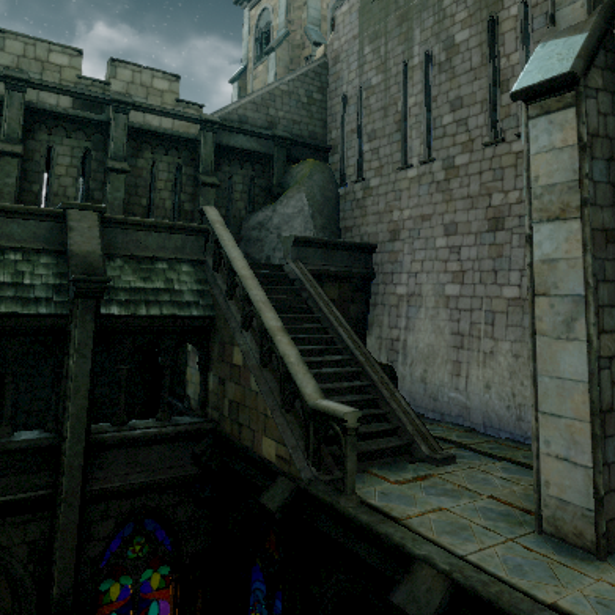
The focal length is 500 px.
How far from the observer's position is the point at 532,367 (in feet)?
23.9

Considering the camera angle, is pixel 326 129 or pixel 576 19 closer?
pixel 576 19

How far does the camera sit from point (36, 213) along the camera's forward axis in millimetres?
10693

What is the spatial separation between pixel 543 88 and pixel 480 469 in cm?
668

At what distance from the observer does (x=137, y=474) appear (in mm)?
10959

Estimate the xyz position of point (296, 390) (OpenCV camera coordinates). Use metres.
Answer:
(-0.21, 1.40, 9.22)

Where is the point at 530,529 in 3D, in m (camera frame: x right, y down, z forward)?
(2.99, 2.90, 7.47)

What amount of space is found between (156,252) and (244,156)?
6345 millimetres

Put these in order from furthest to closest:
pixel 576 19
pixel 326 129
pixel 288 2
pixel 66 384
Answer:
pixel 288 2
pixel 326 129
pixel 66 384
pixel 576 19

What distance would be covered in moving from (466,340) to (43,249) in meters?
10.2

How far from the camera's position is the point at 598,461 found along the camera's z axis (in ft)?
21.8

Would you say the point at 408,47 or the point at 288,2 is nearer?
the point at 408,47

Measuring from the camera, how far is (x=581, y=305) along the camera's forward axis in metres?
6.73

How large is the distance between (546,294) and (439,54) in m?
10.3

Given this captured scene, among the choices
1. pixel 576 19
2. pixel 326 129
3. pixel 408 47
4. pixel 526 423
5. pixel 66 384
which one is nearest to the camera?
pixel 576 19

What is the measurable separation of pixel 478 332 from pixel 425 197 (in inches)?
171

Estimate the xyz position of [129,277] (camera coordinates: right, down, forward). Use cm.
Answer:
(-411, -74, 1147)

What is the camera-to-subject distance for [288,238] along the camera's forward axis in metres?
14.7

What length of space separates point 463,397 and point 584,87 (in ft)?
26.6

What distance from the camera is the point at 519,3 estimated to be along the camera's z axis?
39.5 ft

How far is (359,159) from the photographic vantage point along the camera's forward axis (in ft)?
57.2

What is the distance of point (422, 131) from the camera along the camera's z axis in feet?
48.8
